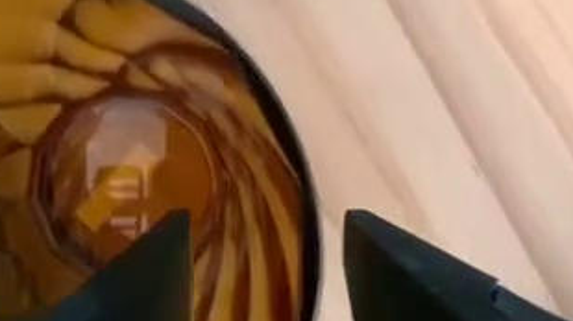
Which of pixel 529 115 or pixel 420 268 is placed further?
pixel 529 115

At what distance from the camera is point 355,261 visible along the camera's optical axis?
10.0 centimetres

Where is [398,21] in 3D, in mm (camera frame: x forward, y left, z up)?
(201, -36, 46)

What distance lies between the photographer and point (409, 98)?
7.95 inches

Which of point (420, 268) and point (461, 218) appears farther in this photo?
point (461, 218)

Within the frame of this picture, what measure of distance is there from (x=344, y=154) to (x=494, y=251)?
5.9cm

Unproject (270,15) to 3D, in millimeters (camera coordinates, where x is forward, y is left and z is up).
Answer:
(196, 6, 48)

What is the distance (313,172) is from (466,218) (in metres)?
0.053

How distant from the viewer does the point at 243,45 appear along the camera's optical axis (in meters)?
0.196

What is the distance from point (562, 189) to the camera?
0.208 meters

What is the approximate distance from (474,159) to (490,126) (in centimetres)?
1.2

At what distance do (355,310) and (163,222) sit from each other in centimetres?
3.5

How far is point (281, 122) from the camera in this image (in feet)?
0.642

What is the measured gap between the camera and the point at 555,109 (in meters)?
0.207

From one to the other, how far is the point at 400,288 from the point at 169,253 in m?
0.032

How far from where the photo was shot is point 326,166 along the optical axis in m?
0.200

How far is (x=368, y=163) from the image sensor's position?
0.201 m

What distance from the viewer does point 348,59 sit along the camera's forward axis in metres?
0.199

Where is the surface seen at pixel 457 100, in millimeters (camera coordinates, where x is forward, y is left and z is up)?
(203, -55, 20)

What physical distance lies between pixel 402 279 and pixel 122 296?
36mm

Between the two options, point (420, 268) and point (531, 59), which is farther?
point (531, 59)
